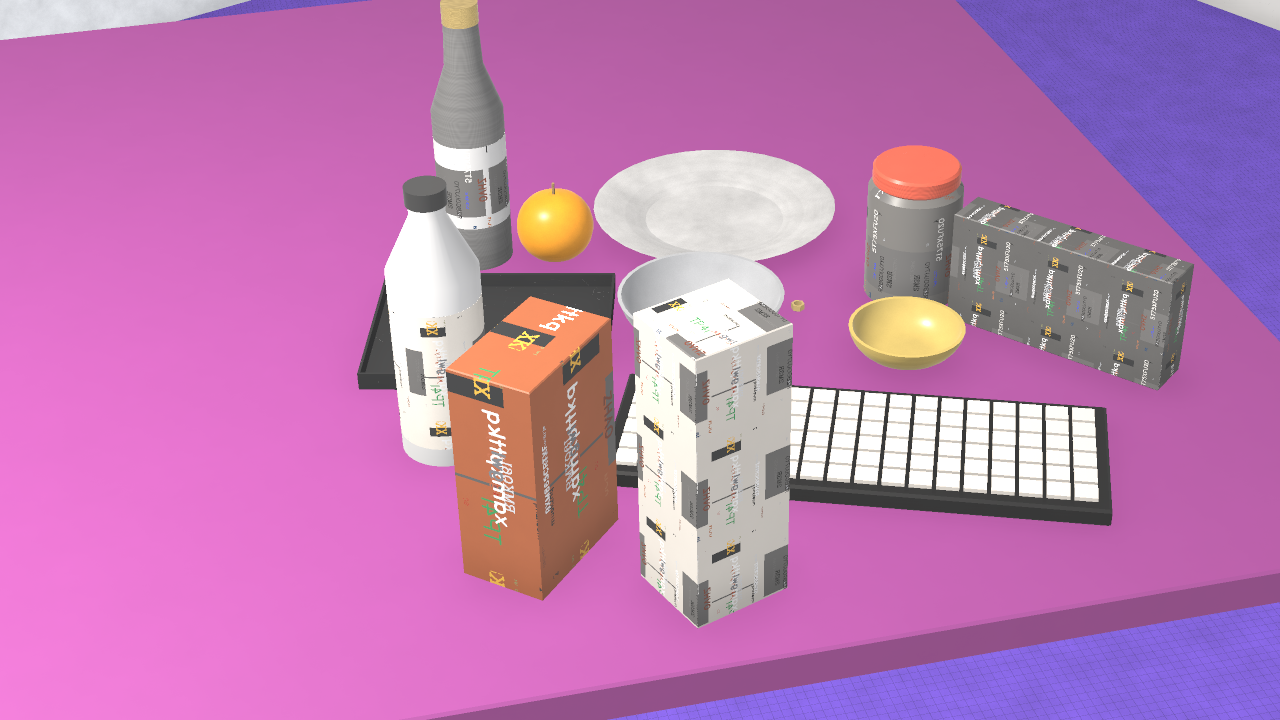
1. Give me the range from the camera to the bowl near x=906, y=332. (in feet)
Approximately 5.1 feet.
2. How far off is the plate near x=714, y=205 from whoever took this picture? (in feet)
Approximately 5.8 feet.
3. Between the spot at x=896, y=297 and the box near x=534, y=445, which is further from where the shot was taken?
The spot at x=896, y=297.
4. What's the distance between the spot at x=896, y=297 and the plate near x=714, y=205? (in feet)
Approximately 0.8 feet.
